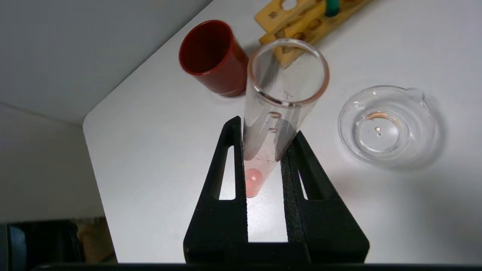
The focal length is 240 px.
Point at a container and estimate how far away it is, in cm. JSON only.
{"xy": [414, 150], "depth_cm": 26.7}
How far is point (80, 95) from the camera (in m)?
0.49
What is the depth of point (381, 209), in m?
0.27
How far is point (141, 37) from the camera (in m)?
0.46
